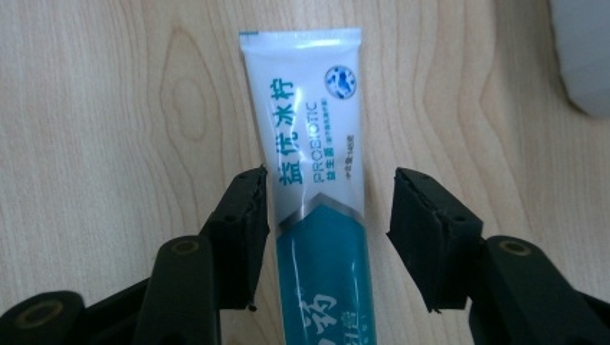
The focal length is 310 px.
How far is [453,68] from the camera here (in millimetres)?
130

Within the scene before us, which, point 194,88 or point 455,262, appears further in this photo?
point 194,88

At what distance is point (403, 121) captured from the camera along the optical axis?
129 mm

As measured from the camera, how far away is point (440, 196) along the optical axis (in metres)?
0.079

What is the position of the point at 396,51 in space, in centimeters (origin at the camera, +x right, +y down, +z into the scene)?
(3.8, -5.0, 12.8)

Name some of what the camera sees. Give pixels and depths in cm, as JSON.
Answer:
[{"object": "tube", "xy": [317, 180], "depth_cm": 10.9}, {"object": "table", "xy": [87, 108], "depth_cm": 11.9}]

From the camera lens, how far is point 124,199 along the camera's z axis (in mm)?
121

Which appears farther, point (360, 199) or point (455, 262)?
point (360, 199)

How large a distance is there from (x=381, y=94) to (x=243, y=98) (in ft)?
0.184

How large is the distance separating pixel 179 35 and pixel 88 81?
3.9 cm

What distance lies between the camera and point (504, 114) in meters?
0.132

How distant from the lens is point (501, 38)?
5.19 inches

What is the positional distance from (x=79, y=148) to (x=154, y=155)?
28mm

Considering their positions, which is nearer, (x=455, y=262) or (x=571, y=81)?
(x=455, y=262)

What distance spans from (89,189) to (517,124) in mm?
176

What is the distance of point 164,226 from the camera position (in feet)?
0.400

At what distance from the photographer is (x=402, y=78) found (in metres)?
0.129

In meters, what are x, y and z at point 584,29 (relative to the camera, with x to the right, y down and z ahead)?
(0.104, -0.053, 0.116)
